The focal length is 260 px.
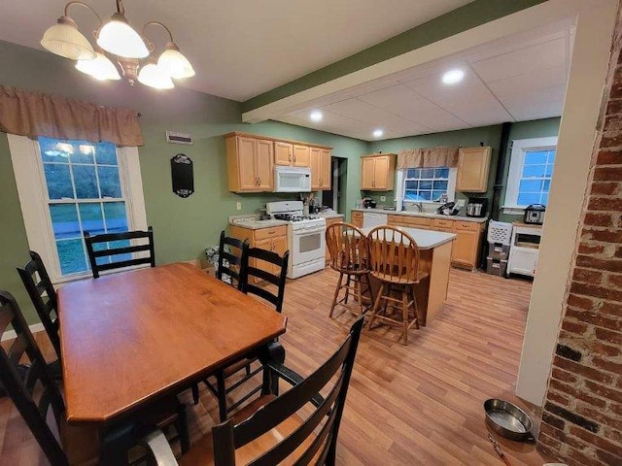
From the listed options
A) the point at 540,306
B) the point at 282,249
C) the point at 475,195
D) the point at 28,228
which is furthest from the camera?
the point at 475,195

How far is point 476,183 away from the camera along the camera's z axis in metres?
4.57

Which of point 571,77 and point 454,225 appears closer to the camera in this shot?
point 571,77

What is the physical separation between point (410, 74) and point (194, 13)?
1674mm

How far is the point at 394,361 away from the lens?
7.01ft

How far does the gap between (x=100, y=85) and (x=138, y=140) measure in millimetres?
573

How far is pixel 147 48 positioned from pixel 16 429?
2.29 meters

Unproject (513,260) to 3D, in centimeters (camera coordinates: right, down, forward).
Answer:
(316, 43, 400)

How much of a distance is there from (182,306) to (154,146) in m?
2.41

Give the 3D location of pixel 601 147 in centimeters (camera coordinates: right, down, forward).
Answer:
(129, -38, 113)

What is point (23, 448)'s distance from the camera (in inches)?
55.7

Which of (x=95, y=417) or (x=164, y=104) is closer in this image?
(x=95, y=417)

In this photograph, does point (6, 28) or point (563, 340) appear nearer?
point (563, 340)

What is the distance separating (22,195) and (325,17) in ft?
9.86

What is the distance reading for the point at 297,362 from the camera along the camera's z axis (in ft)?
6.91

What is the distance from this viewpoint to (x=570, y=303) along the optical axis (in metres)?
1.24

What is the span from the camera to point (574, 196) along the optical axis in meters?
1.45

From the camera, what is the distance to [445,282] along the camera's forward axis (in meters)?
2.94

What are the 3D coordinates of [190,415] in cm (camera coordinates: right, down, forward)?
(-76, 116, 163)

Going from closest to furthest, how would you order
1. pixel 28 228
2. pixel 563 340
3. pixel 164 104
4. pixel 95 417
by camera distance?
pixel 95 417 < pixel 563 340 < pixel 28 228 < pixel 164 104

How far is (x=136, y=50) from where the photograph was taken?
1180mm

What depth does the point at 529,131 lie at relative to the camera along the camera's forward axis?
13.6 ft

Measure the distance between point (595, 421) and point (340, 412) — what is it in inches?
53.5
